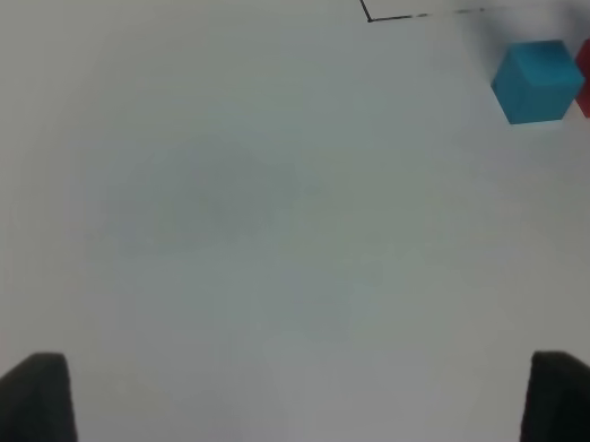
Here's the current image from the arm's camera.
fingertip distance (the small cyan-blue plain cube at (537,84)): 15 inches
